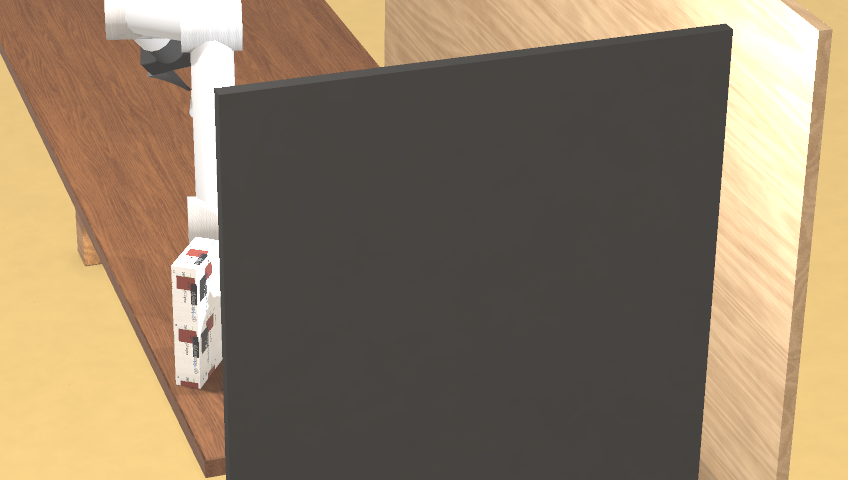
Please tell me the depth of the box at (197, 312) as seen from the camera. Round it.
approx. 326 centimetres

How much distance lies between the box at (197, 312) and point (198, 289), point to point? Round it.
approx. 3 centimetres

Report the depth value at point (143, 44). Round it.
approx. 366 centimetres

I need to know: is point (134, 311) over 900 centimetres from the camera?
nope

